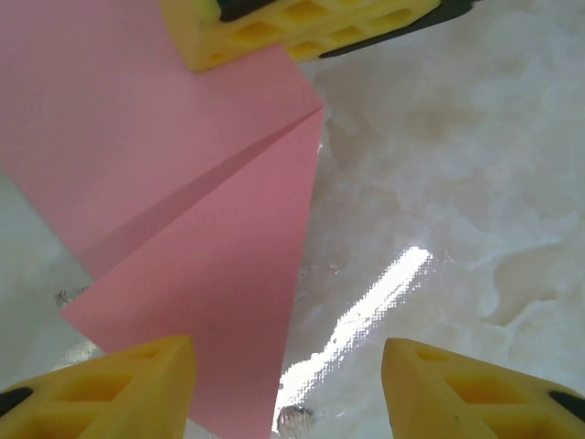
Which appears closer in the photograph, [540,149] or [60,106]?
[60,106]

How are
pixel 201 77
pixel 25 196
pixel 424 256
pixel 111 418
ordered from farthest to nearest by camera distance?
pixel 424 256, pixel 25 196, pixel 201 77, pixel 111 418

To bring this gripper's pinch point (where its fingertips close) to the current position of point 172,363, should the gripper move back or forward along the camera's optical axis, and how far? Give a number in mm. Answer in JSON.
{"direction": "back", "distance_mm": 17}

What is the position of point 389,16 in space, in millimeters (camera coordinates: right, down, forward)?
(24, -47, 81)

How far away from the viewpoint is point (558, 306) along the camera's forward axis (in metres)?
0.155

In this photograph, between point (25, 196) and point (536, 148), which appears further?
point (536, 148)

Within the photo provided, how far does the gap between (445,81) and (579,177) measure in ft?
0.243

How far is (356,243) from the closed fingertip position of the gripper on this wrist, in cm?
6.0

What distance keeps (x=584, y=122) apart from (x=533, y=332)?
0.309 ft

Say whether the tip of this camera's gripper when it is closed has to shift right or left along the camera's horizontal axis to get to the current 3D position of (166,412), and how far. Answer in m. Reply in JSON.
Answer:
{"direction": "left", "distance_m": 0.026}

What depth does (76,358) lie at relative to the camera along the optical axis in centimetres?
12.6

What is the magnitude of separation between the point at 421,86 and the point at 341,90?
3.4 cm

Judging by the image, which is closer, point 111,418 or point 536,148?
point 111,418

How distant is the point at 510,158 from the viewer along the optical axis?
15.0 cm

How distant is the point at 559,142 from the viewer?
0.154 metres

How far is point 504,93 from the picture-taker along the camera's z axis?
0.490 ft

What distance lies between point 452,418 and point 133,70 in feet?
0.369

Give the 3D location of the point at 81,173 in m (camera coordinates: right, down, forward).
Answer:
(-0.068, -0.016, 0.118)

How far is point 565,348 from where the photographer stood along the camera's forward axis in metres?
0.155

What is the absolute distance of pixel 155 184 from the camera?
0.112 m

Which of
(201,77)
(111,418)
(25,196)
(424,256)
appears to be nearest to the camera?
(111,418)

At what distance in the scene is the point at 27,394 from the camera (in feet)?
0.203

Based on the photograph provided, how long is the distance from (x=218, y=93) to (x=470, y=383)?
92 mm

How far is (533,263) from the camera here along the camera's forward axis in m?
0.152

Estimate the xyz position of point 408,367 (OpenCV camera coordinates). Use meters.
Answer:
(0.026, 0.031, 0.076)

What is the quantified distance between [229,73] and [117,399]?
0.263 ft

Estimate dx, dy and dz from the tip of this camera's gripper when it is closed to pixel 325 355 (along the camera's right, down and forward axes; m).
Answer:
(0.014, 0.017, 0.046)
